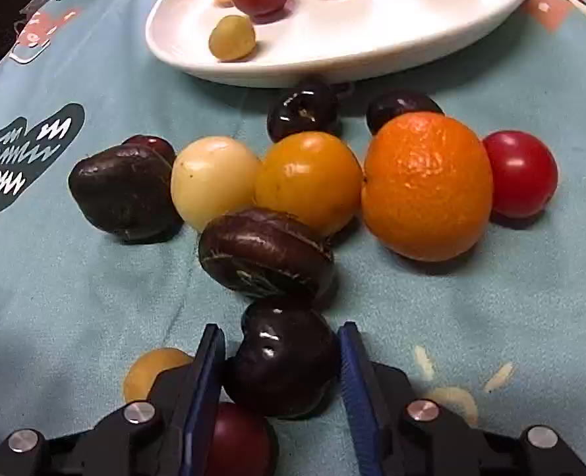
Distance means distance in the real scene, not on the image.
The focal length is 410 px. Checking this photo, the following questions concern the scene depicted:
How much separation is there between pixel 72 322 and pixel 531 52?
0.261m

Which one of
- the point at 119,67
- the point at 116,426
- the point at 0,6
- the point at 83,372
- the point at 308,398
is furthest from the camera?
the point at 0,6

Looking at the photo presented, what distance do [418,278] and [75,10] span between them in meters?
0.560

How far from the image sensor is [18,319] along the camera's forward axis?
17.0 cm

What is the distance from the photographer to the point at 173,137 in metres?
0.205

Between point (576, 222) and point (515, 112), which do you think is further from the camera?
point (515, 112)

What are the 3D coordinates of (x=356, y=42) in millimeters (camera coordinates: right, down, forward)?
(35, -106, 200)

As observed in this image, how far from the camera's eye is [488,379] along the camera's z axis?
4.21 inches

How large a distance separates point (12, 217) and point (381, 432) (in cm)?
25.3

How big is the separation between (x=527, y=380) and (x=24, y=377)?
202 millimetres

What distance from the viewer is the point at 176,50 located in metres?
0.221

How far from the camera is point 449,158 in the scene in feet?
0.342

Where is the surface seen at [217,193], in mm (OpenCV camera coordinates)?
(-27, -16, 141)

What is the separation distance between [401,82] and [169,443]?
0.580 ft

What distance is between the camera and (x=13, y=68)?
365mm

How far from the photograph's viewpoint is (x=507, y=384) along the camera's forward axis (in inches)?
4.10

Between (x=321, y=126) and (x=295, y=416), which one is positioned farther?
(x=321, y=126)

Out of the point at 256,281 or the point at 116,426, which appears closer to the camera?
the point at 116,426

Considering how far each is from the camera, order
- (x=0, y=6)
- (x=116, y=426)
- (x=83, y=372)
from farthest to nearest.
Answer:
(x=0, y=6) → (x=83, y=372) → (x=116, y=426)

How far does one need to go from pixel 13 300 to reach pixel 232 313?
0.437 feet

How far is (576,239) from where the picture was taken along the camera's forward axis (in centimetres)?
11.7

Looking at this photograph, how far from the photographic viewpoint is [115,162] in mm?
149

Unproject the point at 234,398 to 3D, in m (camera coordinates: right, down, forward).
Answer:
(-0.017, 0.046, 0.110)
